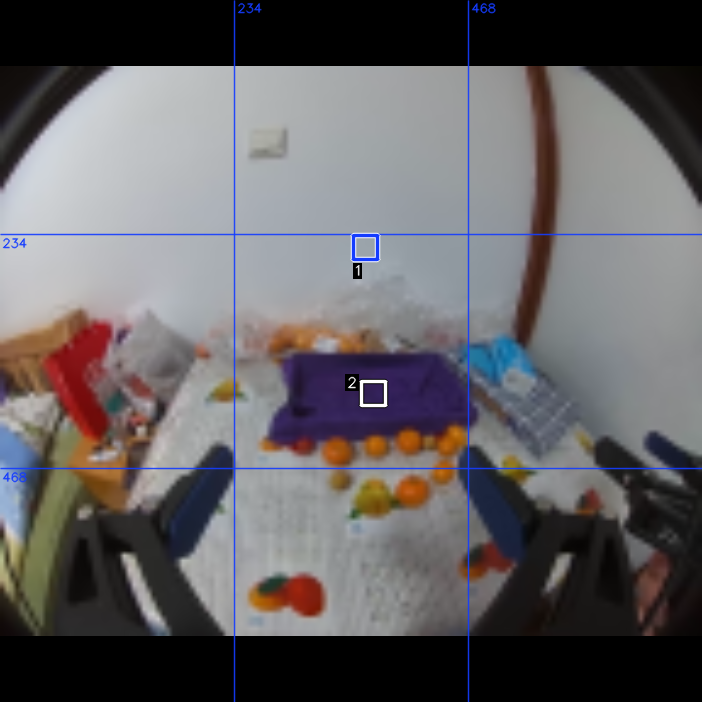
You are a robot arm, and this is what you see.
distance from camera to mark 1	24.7 in
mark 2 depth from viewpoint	20.5 in
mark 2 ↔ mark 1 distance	14.5 in
